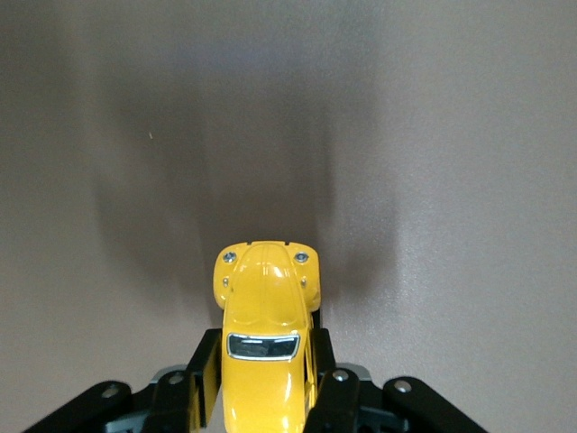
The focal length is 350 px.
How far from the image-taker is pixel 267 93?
151 millimetres

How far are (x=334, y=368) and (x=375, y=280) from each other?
0.177 ft

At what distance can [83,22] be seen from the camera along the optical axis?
15.2cm

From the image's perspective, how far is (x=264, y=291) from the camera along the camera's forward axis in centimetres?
13.6

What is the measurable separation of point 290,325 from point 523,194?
0.11 metres

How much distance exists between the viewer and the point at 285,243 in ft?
0.49

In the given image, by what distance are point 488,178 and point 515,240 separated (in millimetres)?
31

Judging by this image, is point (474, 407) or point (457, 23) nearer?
point (457, 23)

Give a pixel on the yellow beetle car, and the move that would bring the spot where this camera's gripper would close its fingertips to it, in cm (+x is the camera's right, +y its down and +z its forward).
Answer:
[265, 343], offset (0.1, -1.3, -3.5)

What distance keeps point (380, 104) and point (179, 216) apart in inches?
4.08

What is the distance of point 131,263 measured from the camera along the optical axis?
0.17 meters

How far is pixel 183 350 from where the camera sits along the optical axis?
0.576 ft

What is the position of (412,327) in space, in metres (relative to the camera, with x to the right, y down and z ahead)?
(0.058, 0.052, 0.164)

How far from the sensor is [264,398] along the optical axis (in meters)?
0.12

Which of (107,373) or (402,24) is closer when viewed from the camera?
(402,24)

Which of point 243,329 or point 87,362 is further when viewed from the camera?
point 87,362

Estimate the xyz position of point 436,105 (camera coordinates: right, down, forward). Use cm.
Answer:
(6.2, -4.8, 14.6)

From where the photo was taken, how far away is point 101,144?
161 mm
